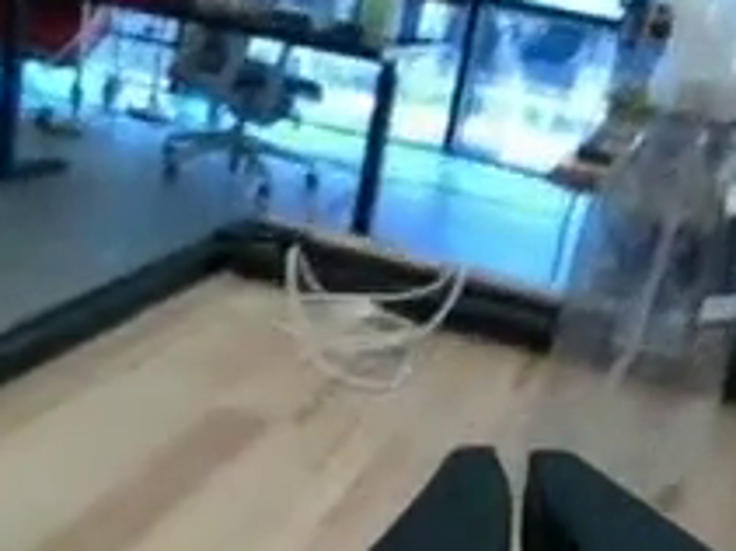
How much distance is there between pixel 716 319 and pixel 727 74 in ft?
0.380

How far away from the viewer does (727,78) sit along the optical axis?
51.8 cm

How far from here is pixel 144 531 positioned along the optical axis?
499 mm

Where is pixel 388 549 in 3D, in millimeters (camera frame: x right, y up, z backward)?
(2, -20, -80)

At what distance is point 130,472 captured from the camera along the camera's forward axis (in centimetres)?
54.7

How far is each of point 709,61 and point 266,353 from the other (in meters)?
0.333

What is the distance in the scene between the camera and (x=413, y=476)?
0.582 m

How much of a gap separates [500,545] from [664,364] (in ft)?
1.561

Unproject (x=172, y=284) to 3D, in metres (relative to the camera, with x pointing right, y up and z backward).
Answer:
(-0.137, -0.007, -0.809)

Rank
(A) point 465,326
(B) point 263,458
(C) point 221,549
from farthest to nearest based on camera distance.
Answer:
1. (A) point 465,326
2. (B) point 263,458
3. (C) point 221,549

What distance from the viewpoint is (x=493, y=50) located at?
12.865 ft

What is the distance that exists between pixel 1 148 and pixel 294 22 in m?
1.319

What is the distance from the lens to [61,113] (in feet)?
16.375

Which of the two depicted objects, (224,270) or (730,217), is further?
(224,270)

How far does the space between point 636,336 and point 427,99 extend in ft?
11.677

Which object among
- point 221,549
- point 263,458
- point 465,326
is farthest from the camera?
point 465,326

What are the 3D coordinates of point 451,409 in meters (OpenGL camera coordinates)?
(0.051, -0.081, -0.675)

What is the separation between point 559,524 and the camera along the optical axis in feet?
0.287

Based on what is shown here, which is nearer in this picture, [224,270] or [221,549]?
[221,549]

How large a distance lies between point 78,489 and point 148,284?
27.3 cm

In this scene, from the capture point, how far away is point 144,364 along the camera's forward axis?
682 mm

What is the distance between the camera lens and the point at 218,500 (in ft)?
1.744

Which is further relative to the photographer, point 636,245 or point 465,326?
point 465,326
